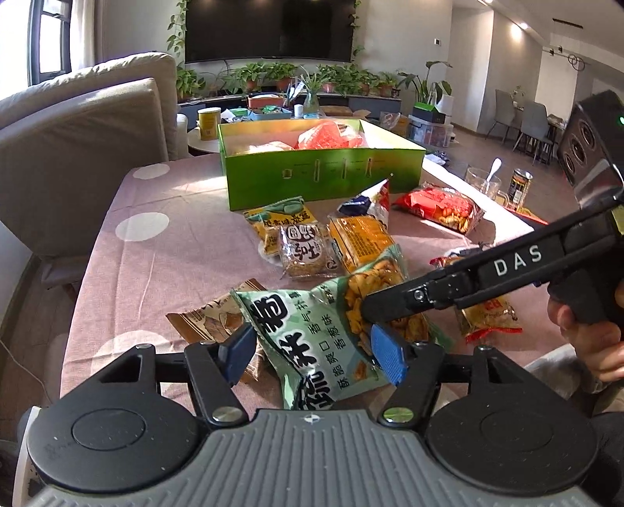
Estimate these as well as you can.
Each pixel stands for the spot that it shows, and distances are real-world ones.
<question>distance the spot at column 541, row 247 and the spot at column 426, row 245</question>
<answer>0.23 meters</answer>
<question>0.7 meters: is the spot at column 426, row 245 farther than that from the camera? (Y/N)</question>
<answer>N</answer>
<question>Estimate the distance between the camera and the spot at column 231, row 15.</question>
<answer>1.77 meters</answer>
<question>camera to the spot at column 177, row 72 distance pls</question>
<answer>1.83 meters</answer>
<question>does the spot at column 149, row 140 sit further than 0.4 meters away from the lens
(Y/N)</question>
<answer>Y</answer>
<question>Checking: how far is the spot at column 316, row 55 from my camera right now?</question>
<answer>2.30 meters</answer>
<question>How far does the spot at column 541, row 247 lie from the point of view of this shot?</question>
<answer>0.08 meters</answer>
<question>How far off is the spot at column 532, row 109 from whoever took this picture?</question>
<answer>2.69 meters</answer>
